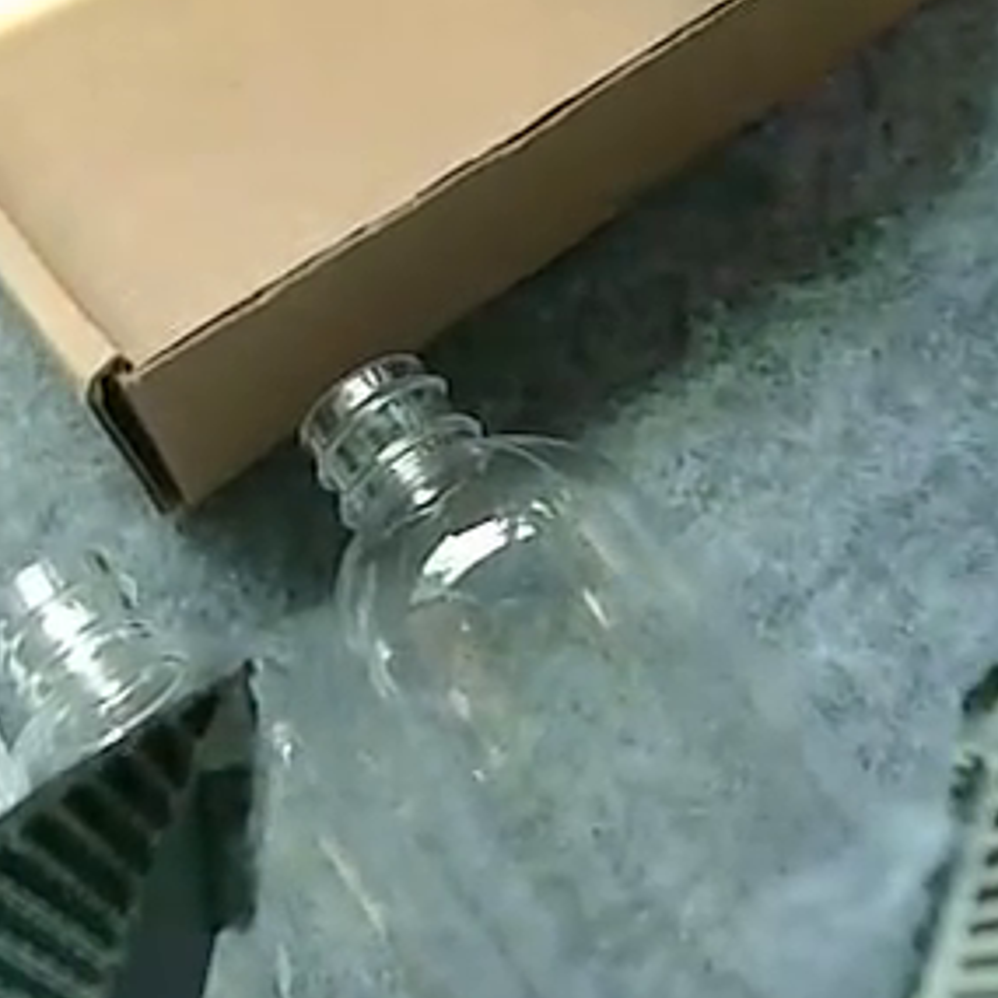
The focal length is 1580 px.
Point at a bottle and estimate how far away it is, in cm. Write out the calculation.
Location: (681, 894)
Edge pixels: (478, 919), (778, 689)
Size in pixels = sqrt((778 - 478)**2 + (919 - 689)**2) = 378 px
Actual size ~ 4.7 cm
Distance from the camera = focal length * actual size / size in pixels = 1580 * 4.7 / 378 = 19.6 cm
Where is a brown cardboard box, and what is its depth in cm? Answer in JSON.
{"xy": [260, 54], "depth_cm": 23.9}
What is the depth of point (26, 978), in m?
0.098
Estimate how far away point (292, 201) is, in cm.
22.9
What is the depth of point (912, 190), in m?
0.217
